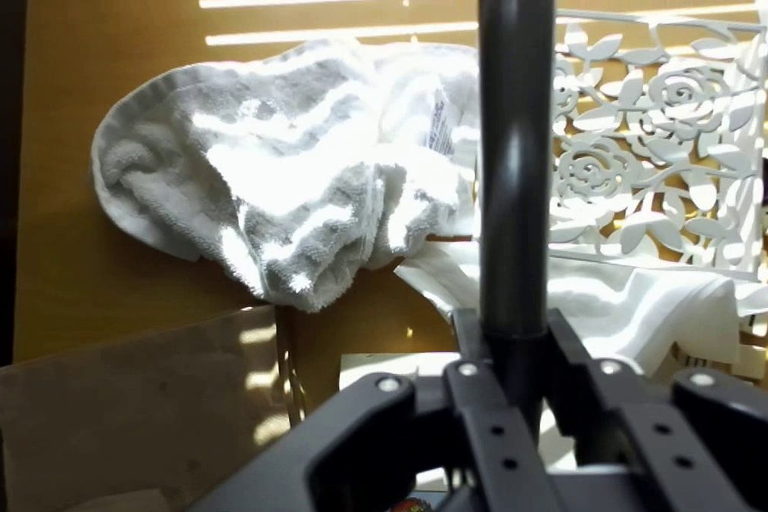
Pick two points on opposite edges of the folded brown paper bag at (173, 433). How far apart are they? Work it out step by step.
Physical span: about 16.6 cm
Endpoints: (5, 474), (287, 406)
Span in the image = sqrt((287 - 5)^2 + (474 - 406)^2) = 290 px
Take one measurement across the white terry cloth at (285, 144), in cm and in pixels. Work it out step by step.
Physical span: about 14.6 cm
Endpoints: (281, 55), (293, 305)
Span in the image = sqrt((293 - 281)^2 + (305 - 55)^2) = 250 px
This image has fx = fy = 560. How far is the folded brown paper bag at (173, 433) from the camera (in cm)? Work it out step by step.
Depth = focal length * physical span / span in the image = 560 * 16.6 / 290 = 32.1 cm
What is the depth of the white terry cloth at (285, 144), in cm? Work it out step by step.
Depth = focal length * physical span / span in the image = 560 * 14.6 / 250 = 32.7 cm
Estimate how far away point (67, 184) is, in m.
0.353
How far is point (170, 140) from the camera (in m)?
0.327
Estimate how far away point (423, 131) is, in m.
0.332
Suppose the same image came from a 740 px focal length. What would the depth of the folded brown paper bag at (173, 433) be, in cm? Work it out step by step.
Depth = focal length * physical span / span in the image = 740 * 16.6 / 290 = 42.4 cm
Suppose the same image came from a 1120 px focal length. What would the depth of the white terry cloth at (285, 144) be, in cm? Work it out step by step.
Depth = focal length * physical span / span in the image = 1120 * 14.6 / 250 = 65.4 cm
